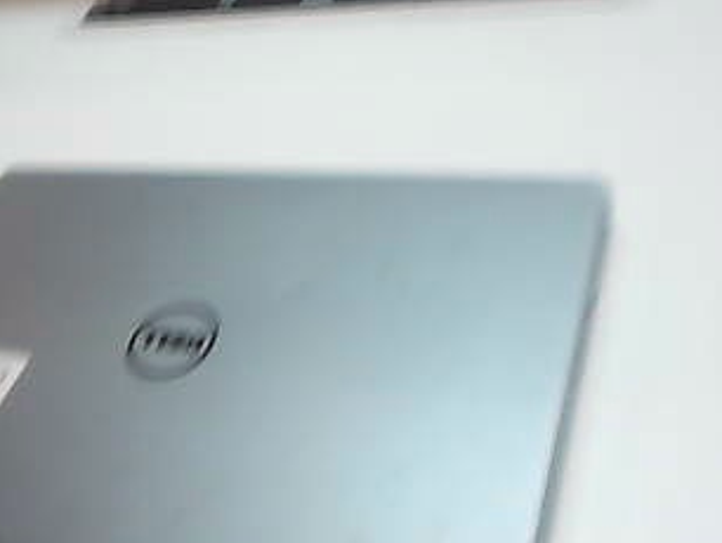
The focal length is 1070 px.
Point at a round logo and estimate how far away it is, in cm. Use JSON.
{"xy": [173, 336], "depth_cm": 45.3}
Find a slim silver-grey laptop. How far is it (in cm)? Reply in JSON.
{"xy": [284, 411], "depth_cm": 40.3}
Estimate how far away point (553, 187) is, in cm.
45.5
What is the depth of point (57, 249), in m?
0.53
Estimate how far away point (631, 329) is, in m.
0.41
